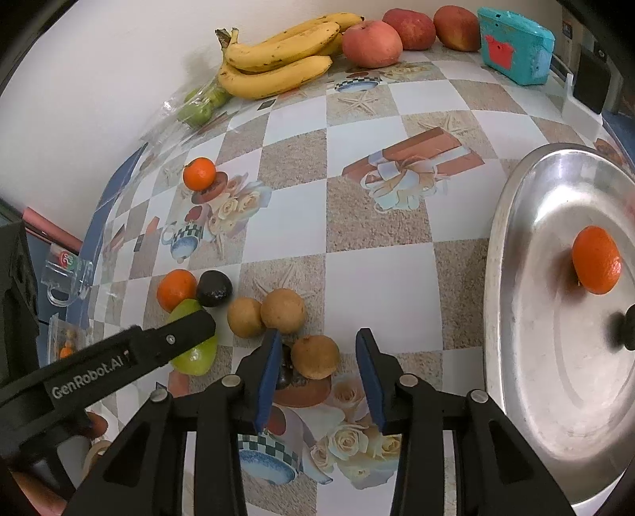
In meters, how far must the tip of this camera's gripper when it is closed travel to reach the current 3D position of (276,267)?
0.06

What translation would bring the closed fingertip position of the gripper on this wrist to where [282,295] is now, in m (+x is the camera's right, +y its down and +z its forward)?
(-0.020, -0.024, 0.006)

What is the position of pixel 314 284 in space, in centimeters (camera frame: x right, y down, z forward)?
(-0.1, 0.7, 15.1)

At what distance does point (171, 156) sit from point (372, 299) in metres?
0.37

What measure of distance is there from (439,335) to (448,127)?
160 mm

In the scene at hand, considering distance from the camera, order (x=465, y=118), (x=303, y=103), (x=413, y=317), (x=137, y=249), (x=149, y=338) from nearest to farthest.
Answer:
(x=149, y=338) < (x=413, y=317) < (x=465, y=118) < (x=303, y=103) < (x=137, y=249)

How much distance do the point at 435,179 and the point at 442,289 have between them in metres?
0.08

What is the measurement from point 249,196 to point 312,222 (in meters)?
0.07

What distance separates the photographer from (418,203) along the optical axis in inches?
5.57

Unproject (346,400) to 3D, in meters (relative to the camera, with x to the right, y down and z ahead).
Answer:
(0.017, 0.070, 0.121)

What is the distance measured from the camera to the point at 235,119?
263 millimetres

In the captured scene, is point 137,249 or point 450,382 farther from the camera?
point 137,249

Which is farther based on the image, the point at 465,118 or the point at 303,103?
the point at 303,103

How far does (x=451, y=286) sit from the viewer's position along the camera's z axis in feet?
0.39

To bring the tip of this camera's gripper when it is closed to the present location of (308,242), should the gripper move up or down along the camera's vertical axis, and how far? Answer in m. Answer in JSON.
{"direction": "up", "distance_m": 0.057}

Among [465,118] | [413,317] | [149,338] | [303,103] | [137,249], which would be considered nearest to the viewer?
[149,338]

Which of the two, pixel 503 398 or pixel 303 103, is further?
pixel 303 103

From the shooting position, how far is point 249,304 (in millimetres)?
141

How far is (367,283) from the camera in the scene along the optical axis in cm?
13.9

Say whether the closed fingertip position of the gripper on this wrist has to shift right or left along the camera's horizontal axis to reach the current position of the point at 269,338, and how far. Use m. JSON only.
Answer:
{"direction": "left", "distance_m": 0.023}

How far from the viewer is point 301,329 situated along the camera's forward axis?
0.14 m

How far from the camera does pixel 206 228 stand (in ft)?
0.69

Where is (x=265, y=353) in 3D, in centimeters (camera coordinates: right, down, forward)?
(-2.1, 3.4, 9.8)

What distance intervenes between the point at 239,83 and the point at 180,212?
196mm

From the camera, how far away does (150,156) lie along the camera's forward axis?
14.75 inches

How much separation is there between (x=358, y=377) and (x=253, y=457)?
9.2 cm

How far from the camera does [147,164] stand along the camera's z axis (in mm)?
364
